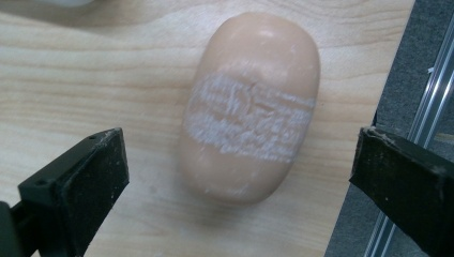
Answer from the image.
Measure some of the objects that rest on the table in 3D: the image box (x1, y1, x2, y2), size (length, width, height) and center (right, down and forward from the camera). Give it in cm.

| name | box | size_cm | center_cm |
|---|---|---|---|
| beige soap bar | [179, 13, 320, 205] | [8.5, 5.3, 2.7] | [0.9, -0.9, 11.1] |

